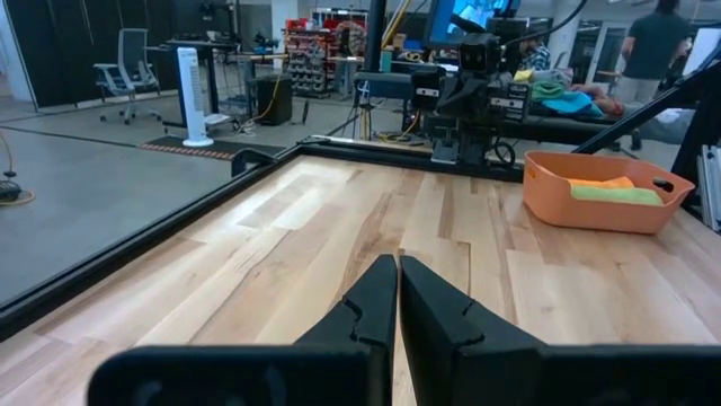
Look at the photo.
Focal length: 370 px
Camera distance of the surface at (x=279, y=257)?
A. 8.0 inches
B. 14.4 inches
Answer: B
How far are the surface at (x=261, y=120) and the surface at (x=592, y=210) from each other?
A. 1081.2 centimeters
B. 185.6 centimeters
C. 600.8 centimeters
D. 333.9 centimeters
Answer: D
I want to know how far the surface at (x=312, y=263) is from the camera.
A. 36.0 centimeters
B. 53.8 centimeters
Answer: A
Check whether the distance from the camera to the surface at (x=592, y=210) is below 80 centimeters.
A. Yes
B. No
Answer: A
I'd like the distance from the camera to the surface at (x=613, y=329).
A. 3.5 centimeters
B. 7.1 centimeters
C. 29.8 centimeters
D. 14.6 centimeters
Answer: C
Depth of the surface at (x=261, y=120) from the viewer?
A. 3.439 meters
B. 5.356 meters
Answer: A
